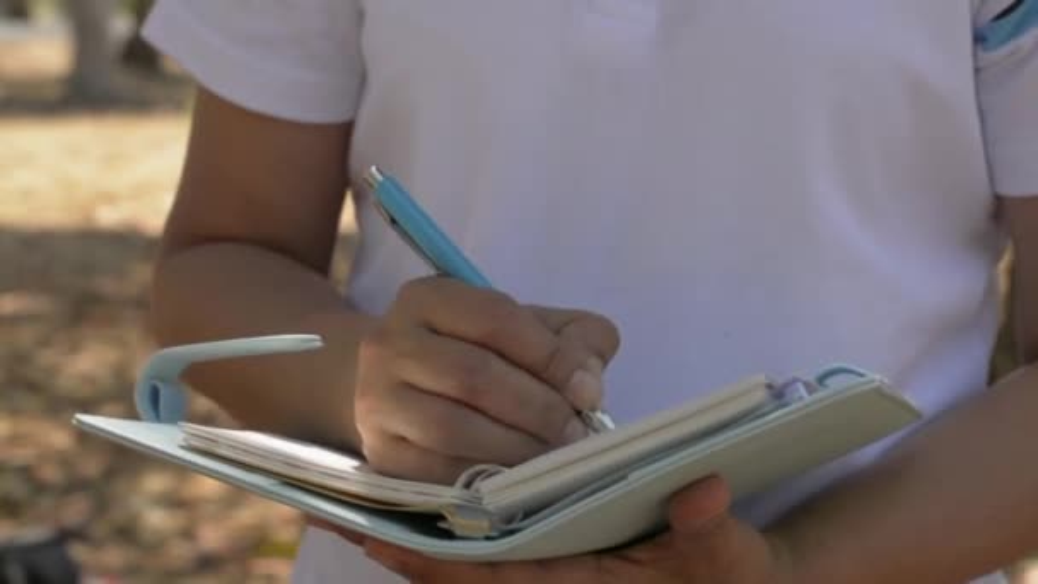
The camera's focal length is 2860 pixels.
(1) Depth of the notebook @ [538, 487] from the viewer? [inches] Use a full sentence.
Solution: Looking through the camera, the notebook @ [538, 487] is about 39.3 in away.
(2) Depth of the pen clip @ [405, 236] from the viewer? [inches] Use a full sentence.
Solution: Looking through the camera, the pen clip @ [405, 236] is about 42.6 in away.
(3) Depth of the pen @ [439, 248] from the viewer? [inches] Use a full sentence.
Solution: Looking through the camera, the pen @ [439, 248] is about 42.7 in away.
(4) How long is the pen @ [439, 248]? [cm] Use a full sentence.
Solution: The maximum extent of the pen @ [439, 248] is roughly 13.3 cm.
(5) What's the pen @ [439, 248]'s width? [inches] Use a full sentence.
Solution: The width of the pen @ [439, 248] is 0.5 in.
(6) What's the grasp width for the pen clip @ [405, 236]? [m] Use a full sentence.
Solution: For the pen clip @ [405, 236], the width is 0.004 m.
